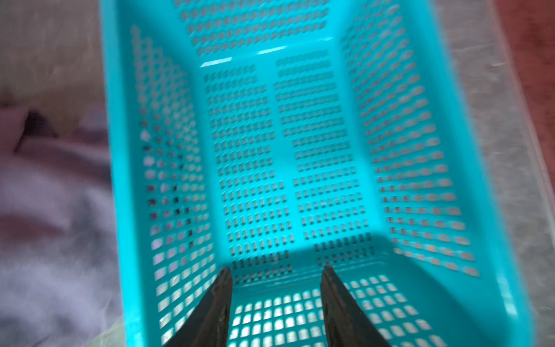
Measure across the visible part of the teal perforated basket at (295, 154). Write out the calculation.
Actual size: about 27.5 cm
Opposite edges: (112, 173), (486, 173)
Apparent size = 486 - 112 = 374 px
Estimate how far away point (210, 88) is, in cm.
26.6
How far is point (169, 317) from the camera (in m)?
0.16
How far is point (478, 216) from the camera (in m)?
0.14
